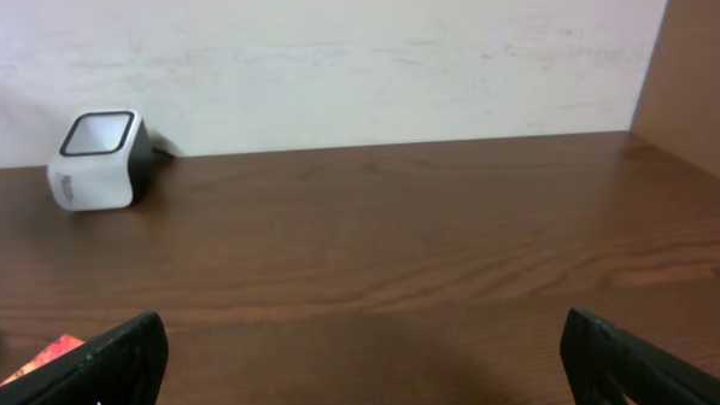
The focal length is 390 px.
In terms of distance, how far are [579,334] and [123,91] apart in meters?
0.604

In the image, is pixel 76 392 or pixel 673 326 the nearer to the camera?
pixel 76 392

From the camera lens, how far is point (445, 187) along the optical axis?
1.621 ft

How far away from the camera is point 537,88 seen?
0.581 m

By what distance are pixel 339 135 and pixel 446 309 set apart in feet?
1.133

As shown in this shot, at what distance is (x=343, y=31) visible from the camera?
1.694 ft

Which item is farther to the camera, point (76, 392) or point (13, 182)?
point (13, 182)

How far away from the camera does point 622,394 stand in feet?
0.262

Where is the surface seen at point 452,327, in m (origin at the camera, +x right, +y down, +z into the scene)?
(0.072, 0.097, 0.304)

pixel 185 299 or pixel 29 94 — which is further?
pixel 29 94

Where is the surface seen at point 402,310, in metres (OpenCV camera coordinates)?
(0.035, 0.088, 0.320)

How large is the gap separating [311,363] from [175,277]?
0.542 ft

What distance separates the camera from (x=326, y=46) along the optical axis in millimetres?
523

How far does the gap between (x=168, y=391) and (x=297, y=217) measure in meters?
0.219

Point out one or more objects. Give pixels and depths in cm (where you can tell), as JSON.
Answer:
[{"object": "red snack wrapper", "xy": [50, 350]}, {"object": "white wall", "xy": [338, 62], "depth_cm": 53.6}]

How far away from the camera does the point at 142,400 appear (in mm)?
83

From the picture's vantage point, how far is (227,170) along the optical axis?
1.802 ft

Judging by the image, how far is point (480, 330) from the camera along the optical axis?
0.984ft
